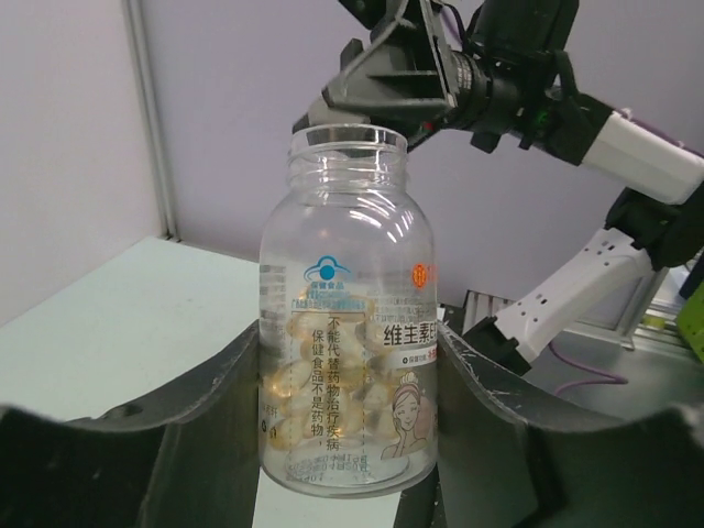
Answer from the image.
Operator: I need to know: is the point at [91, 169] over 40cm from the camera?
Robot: Yep.
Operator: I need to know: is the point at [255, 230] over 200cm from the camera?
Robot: Nope.
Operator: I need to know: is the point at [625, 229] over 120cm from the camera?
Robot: Nope.
